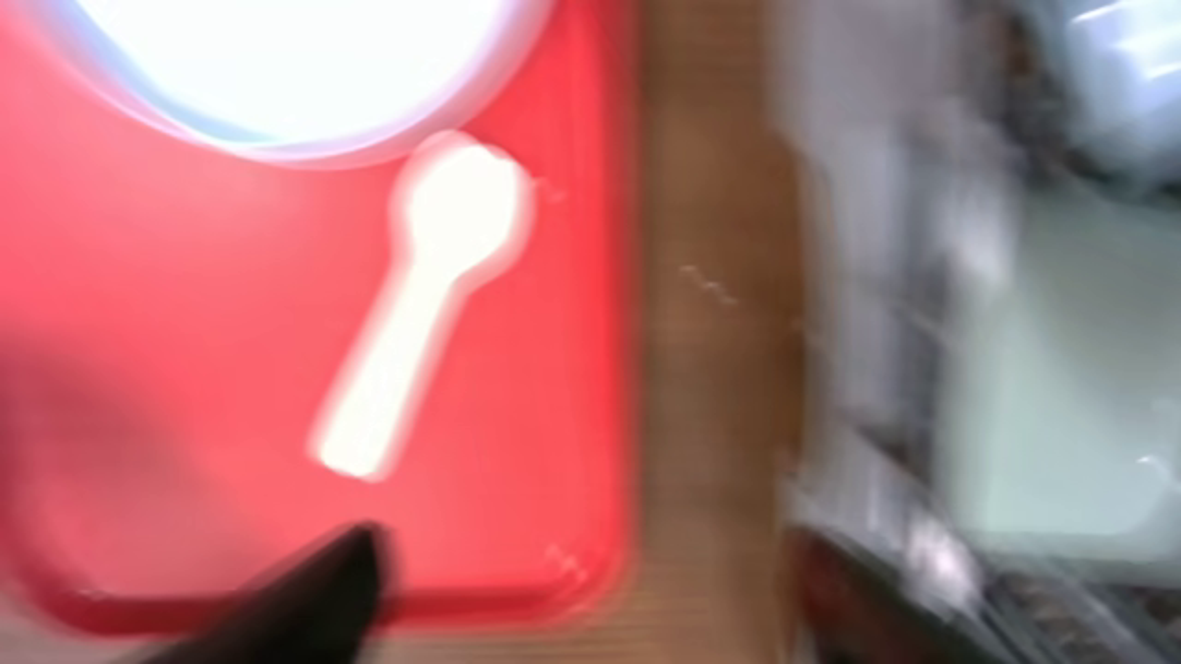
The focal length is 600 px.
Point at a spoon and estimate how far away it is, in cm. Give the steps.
Pixel: (416, 316)
Endpoints: (370, 479), (483, 146)
Size in the image = sqrt((483 - 370)^2 + (479 - 146)^2) = 352 px
Physical size ≈ 16.0 cm
Distance = focal length * physical size / size in the image = 600 * 16.0 / 352 = 27.3 cm
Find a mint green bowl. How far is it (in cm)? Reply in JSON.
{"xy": [1060, 369], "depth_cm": 26.0}
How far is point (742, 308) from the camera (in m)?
0.261
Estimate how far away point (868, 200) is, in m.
0.248
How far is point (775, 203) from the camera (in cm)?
24.8
